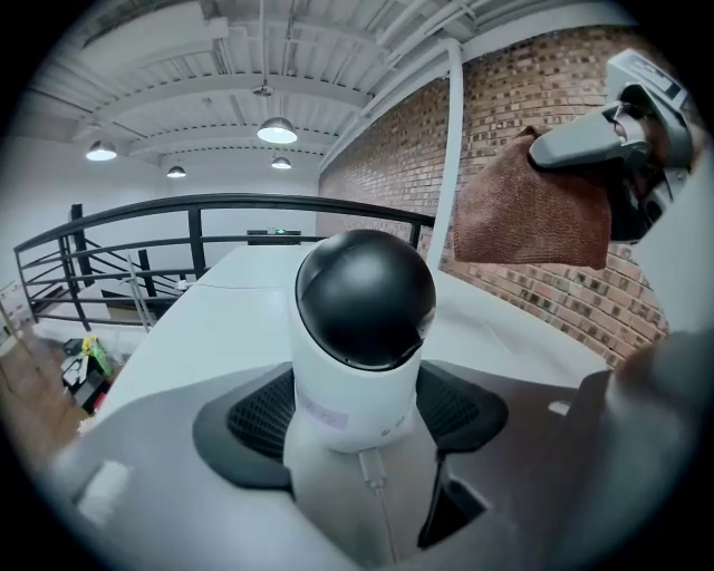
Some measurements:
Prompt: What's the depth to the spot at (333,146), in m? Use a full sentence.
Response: The distance between the lens and the spot at (333,146) is 3.20 meters.

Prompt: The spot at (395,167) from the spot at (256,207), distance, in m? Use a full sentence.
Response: Going straight from the spot at (395,167) to the spot at (256,207) covers 1.53 meters.

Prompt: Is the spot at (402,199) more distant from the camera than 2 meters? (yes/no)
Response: No

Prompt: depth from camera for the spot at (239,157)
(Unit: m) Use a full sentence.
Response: In this image, the depth of the spot at (239,157) is roughly 3.83 meters.

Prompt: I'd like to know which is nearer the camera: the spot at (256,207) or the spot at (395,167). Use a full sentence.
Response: Of the two, the spot at (256,207) and the spot at (395,167), the one nearest the camera is the spot at (256,207).

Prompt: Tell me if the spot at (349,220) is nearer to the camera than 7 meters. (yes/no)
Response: Yes

